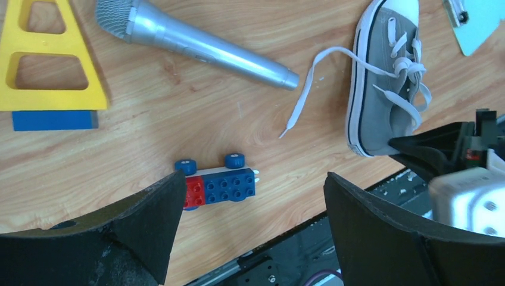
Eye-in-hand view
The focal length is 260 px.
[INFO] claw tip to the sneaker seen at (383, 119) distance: 25 centimetres
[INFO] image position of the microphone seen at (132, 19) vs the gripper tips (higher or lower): higher
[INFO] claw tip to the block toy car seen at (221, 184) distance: 17 centimetres
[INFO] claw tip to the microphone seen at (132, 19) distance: 20 centimetres
